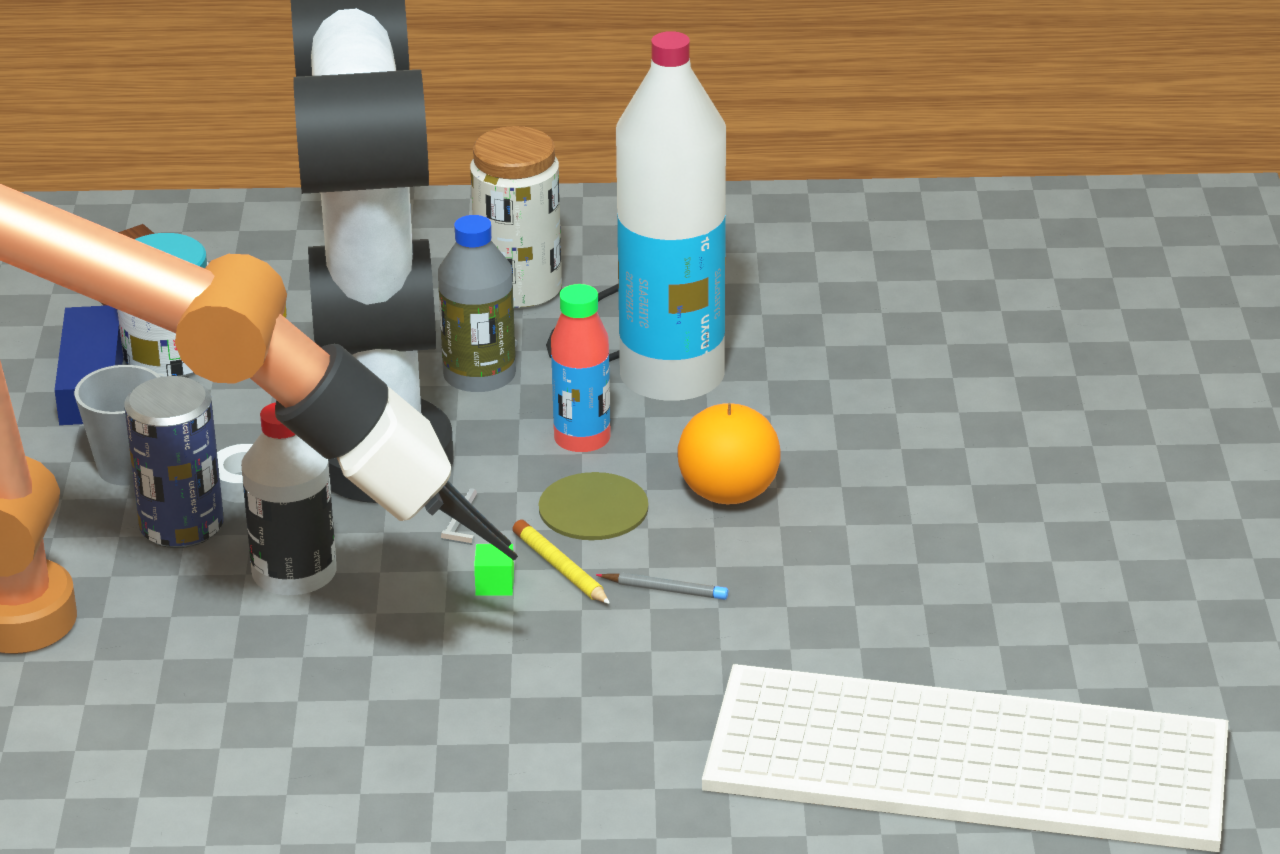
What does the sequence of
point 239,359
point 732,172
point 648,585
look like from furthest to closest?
point 732,172
point 648,585
point 239,359

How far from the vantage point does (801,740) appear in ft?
7.349

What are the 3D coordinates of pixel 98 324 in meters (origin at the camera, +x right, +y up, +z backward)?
(-0.456, 0.086, -2.669)

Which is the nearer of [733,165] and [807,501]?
[807,501]

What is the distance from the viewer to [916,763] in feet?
7.277

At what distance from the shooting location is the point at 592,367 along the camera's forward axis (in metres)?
2.524

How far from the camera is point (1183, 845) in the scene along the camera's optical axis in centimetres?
216.4

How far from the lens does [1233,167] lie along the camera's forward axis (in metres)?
4.427

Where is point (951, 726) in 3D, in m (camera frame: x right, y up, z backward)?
(0.221, -0.213, -2.251)

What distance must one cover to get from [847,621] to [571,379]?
31.6cm

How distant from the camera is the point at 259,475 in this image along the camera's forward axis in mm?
2360

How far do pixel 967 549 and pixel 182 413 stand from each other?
2.004ft

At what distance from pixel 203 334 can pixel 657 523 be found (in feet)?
1.572

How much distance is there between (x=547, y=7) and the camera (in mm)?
4854

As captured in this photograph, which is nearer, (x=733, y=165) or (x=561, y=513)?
(x=561, y=513)

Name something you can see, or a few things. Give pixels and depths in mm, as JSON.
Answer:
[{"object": "bottle", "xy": [671, 230], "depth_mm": 2536}]

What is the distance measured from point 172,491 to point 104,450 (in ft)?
0.364

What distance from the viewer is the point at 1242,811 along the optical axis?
2.199 metres
